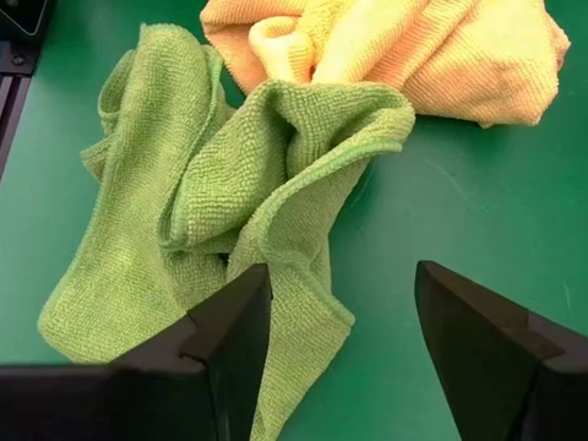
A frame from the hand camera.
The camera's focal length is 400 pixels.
The camera sees the point at (376, 91) at a depth of 18 cm.
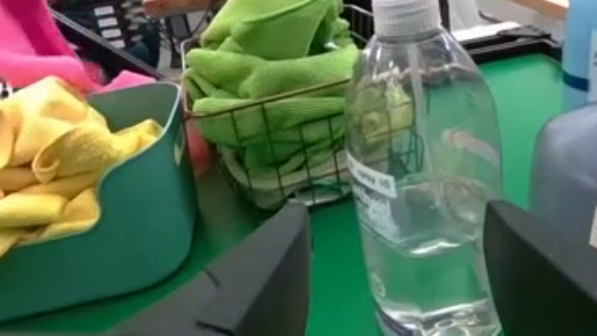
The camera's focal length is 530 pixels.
The camera sees the point at (7, 307) at a depth of 42 cm.
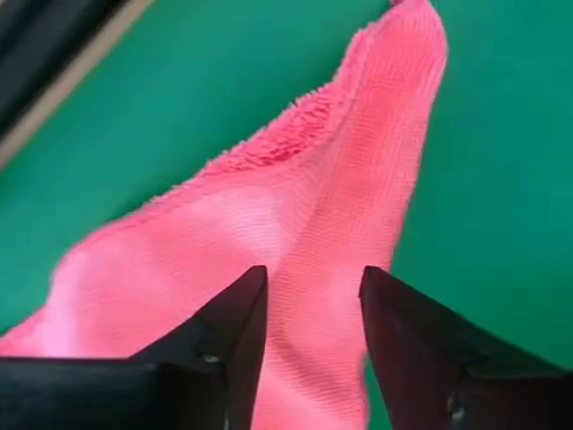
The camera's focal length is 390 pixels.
The camera sees the point at (554, 155) at a depth of 15 cm.
